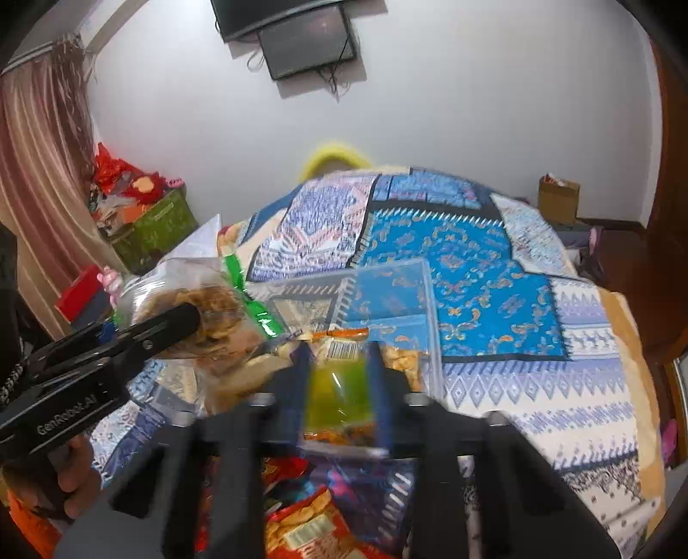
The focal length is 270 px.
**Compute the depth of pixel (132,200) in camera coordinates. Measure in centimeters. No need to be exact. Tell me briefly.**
Seen from the camera, pixel (132,200) lies at a depth of 113 centimeters.

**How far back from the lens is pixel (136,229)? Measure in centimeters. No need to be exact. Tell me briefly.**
In this image, the depth of pixel (136,229) is roughly 112 centimeters.

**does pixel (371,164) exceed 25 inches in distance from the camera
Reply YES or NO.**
YES.

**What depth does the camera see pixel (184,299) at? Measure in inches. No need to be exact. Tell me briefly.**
Pixel (184,299) is at a depth of 5 inches.

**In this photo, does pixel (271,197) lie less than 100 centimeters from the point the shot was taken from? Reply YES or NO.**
NO.

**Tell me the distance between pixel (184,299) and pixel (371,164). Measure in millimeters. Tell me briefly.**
A string stretched from pixel (184,299) to pixel (371,164) would measure 1242 millimeters.

